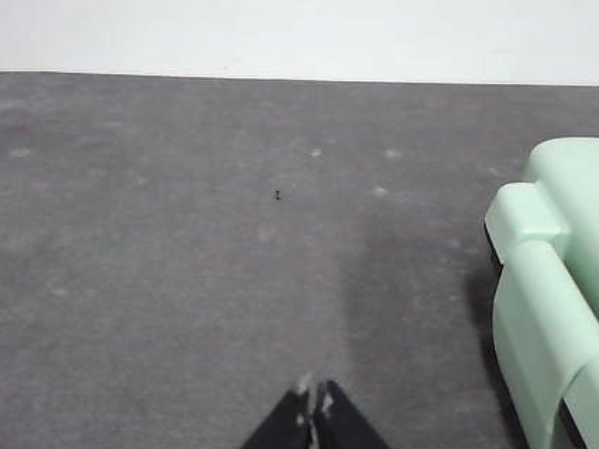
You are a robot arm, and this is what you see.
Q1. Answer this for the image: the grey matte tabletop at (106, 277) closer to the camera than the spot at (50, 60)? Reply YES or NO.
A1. YES.

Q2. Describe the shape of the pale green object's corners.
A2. Smooth and rounded

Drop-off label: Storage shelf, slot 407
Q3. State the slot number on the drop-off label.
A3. The label says slot 407.

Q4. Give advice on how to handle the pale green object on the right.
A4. Move it slowly and gently so its glossy surface doesn't get scratched.

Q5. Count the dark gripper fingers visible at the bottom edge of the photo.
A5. Two fingers

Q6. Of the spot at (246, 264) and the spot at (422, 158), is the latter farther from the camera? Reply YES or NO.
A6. YES.

